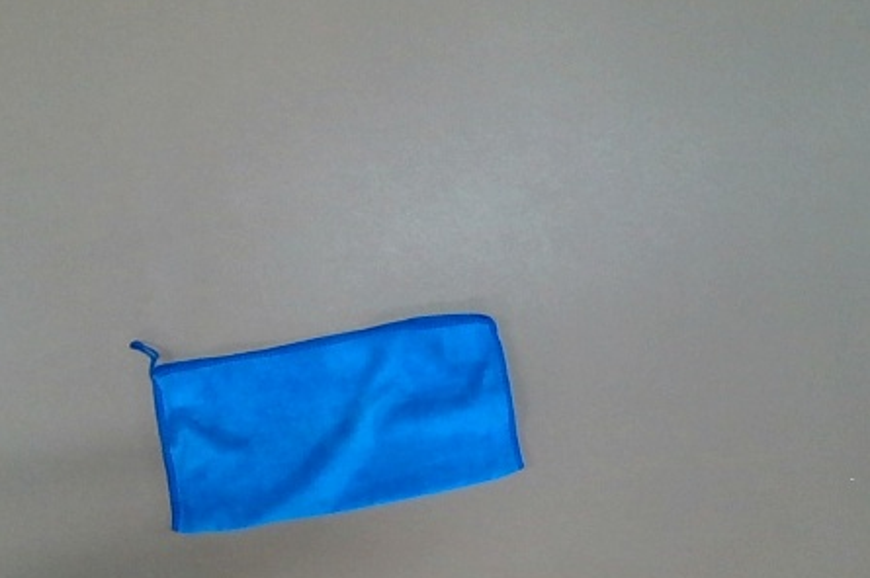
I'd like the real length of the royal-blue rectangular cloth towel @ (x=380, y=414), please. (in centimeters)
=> Roughly 29.4 centimeters at its longest.
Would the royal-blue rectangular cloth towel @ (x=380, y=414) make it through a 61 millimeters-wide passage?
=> No.
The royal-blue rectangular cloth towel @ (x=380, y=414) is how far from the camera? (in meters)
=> 0.629 meters or so.
